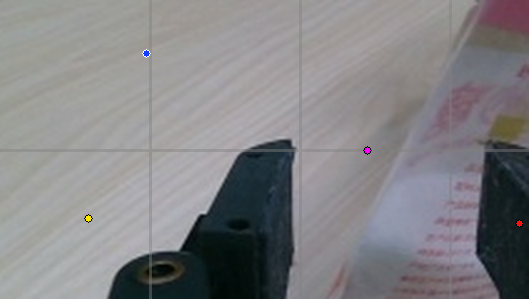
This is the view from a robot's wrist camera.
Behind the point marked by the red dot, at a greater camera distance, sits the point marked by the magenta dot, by 27.0 centimetres.
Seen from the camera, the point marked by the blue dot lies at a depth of 41.0 centimetres.
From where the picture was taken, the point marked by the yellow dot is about 30.5 centimetres away.
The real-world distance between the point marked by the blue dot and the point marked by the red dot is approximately 35.6 centimetres.
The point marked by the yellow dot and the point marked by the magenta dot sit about 17.4 centimetres from each other.
